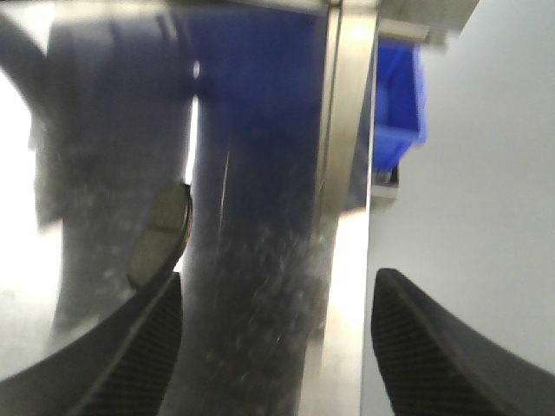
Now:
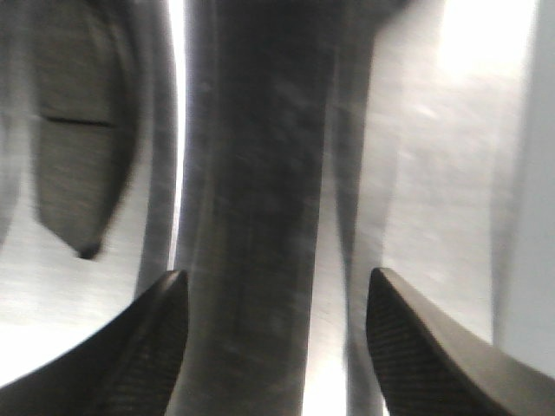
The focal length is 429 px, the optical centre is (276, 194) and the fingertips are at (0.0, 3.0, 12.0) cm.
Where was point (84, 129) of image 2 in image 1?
[168, 232]
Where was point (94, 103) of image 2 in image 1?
[175, 222]
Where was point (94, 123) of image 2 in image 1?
[174, 230]
